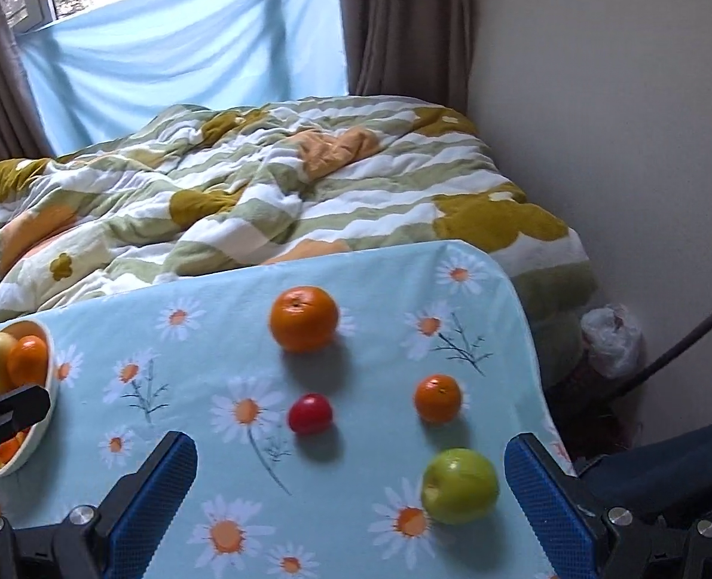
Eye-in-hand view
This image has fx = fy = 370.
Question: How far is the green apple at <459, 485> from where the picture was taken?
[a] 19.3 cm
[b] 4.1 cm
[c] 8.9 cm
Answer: a

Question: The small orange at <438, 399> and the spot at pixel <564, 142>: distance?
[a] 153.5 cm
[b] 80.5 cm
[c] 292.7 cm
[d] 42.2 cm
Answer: b

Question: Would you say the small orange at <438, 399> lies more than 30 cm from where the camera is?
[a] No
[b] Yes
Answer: a

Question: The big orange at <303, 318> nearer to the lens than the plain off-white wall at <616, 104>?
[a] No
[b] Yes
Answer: b

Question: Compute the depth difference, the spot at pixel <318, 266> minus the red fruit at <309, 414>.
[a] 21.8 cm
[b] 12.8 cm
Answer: b

